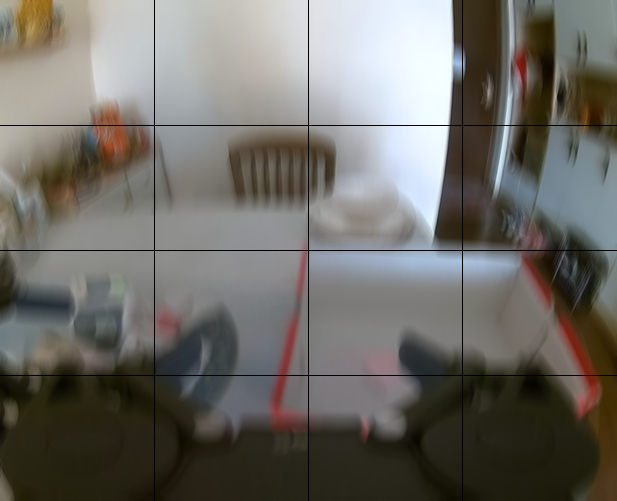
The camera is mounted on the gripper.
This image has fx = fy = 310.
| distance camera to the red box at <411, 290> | 0.363 m |
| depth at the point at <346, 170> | 1.294 m |
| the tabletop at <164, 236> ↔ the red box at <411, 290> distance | 0.497 m |
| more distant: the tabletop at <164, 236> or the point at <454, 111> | The point at <454, 111> |
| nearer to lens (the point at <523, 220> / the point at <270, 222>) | The point at <270, 222> |
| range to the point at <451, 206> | 2.450 m |
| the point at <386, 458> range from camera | 0.045 m |
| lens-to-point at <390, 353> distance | 0.336 m |
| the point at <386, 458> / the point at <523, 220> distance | 2.717 m |
